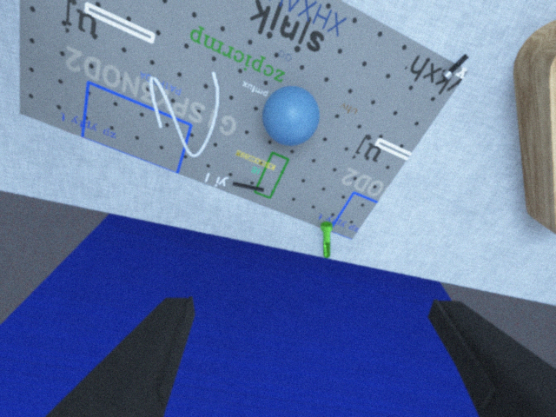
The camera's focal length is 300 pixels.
<question>From the camera, how far is the ball at column 290, row 115? Answer in a sentence.</question>
<answer>Measured from the camera, the ball at column 290, row 115 is 26.8 cm away.</answer>
<question>Please give distance of pixel column 48, row 347 from pixel column 222, row 365. Answer in a sentence.</question>
<answer>Pixel column 48, row 347 and pixel column 222, row 365 sit about 31.6 cm from each other.</answer>
<question>Calculate the distance from the bolt at column 326, row 237 to the ball at column 290, row 115. Answer in a sentence.</question>
<answer>The 3D distance between the bolt at column 326, row 237 and the ball at column 290, row 115 comes to 17.8 cm.</answer>
<question>i need the depth for pixel column 5, row 281
Tell me briefly.</question>
<answer>The scene depth at pixel column 5, row 281 is 148.5 cm.</answer>
<question>How far from pixel column 264, row 196 is pixel column 374, row 300? Answer in a sentence.</question>
<answer>The estimated distance from pixel column 264, row 196 to pixel column 374, row 300 is 64.0 cm.</answer>
<question>Not the pixel distance, the real one: how far is pixel column 5, row 281 from pixel column 332, row 361? Answer in a sentence.</question>
<answer>The distance separating pixel column 5, row 281 and pixel column 332, row 361 is roughly 170.1 cm.</answer>
<question>depth from camera for the bolt at column 326, row 237
Answer in a sentence.</question>
<answer>Relative to the camera, the bolt at column 326, row 237 sits at a depth of 38.7 cm.</answer>
<question>At what distance from the camera does pixel column 332, row 361 appear? Answer in a sentence.</question>
<answer>Measured from the camera, pixel column 332, row 361 is 65.5 cm away.</answer>
